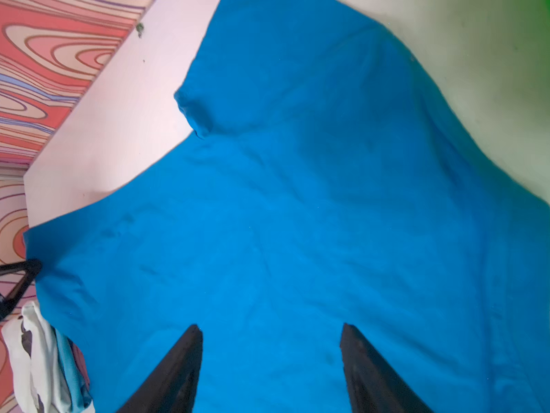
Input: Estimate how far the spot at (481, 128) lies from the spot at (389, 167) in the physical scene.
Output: about 5.3 cm
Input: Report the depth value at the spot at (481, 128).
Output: about 14.6 cm
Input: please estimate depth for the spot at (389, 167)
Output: about 16.9 cm
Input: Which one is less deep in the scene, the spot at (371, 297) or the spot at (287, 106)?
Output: the spot at (371, 297)
